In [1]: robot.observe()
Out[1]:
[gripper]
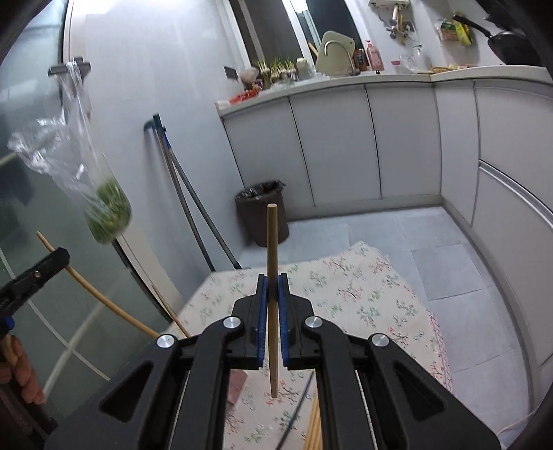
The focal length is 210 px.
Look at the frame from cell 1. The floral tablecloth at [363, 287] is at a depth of 16.9 inches.
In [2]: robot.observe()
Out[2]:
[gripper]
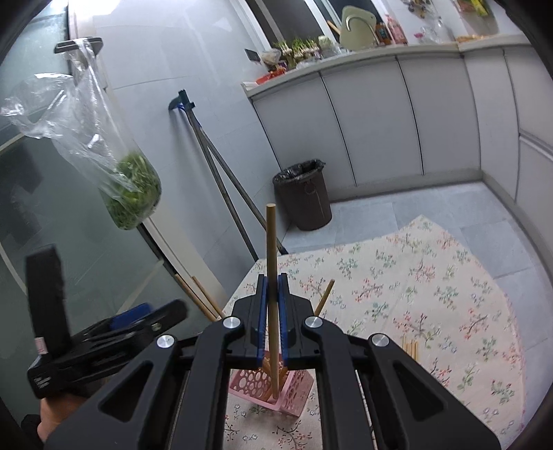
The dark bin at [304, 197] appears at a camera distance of 39.2 inches.
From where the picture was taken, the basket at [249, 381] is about 9.3 inches away.
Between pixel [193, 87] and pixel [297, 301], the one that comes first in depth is pixel [297, 301].
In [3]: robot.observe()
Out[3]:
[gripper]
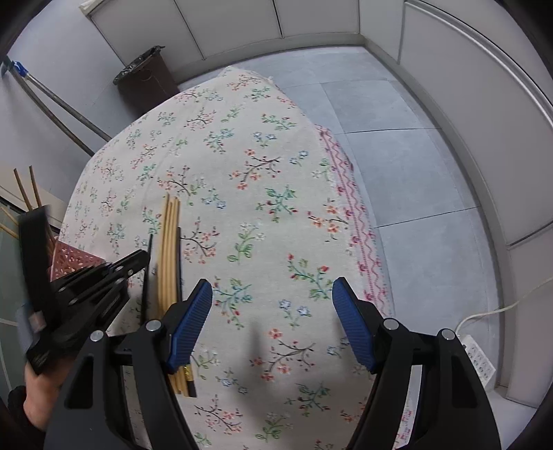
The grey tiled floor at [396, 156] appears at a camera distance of 19.8 inches.
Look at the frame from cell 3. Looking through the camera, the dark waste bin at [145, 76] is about 24.0 inches away.
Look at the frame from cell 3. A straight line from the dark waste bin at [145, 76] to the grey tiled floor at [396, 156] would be 39.4 inches long.
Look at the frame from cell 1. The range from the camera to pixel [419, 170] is 37.7 inches.
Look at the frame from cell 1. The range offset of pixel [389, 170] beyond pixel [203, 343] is 37.6 inches.
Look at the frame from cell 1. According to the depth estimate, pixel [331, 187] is 46.0 inches from the camera.
